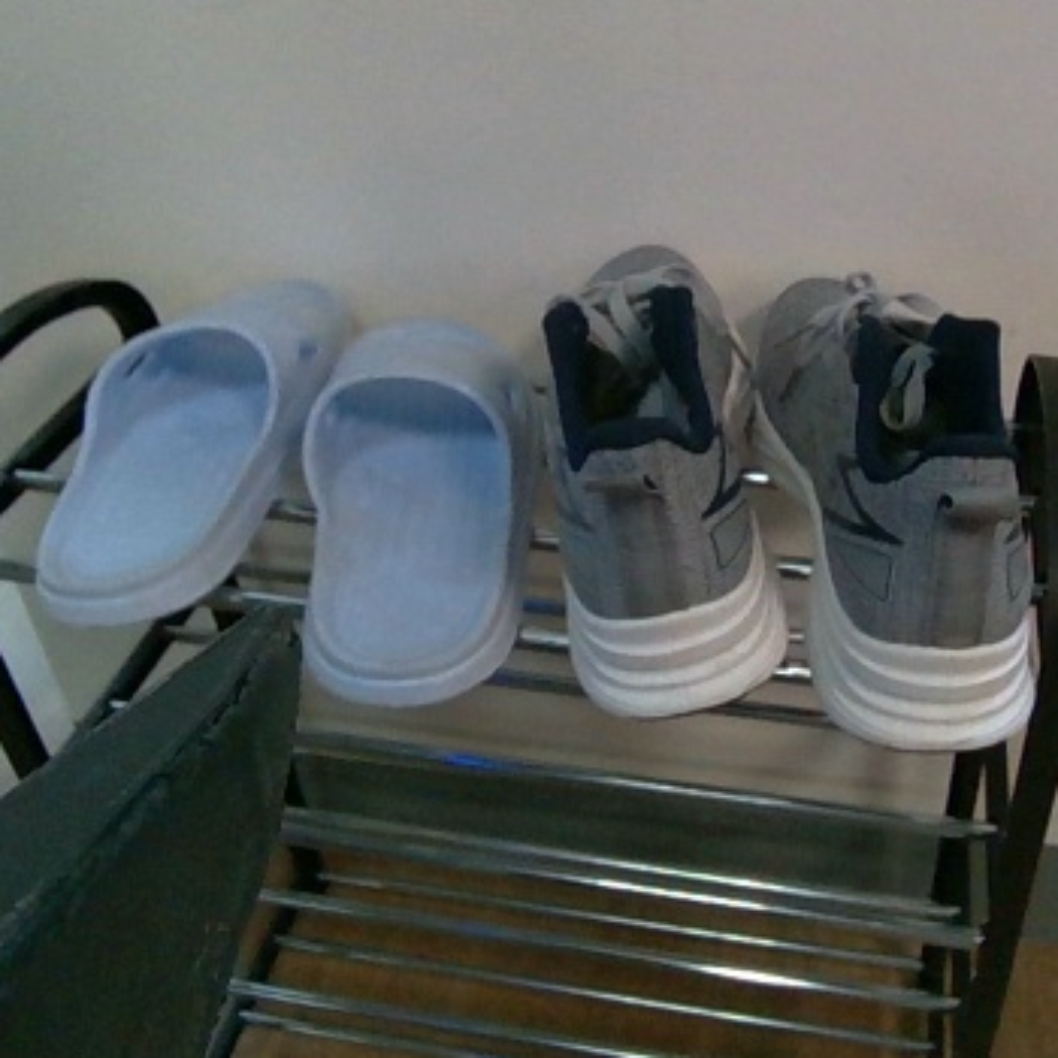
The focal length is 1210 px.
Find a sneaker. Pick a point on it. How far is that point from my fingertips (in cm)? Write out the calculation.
Where the fingertips would meet: at (796, 650), depth ≈ 10.0 cm
Sneaker: at (678, 630), depth ≈ 42.4 cm
Ahead = object depth - fingertip depth = 42.4 - 10.0 = 32.4 cm
Right of the fingertips ≈ -1.6 cm
Down from the fingertips ≈ 6.6 cm
Total distance = sqrt(ahead^2 + right^2 + down^2) = sqrt(32.4^2 + (-1.6)^2 + 6.6^2) = 33.1 cm
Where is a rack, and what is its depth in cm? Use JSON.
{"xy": [651, 932], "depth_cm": 82.8}
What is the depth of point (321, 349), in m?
0.55
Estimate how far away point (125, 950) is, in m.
0.07
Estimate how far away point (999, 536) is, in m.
0.38
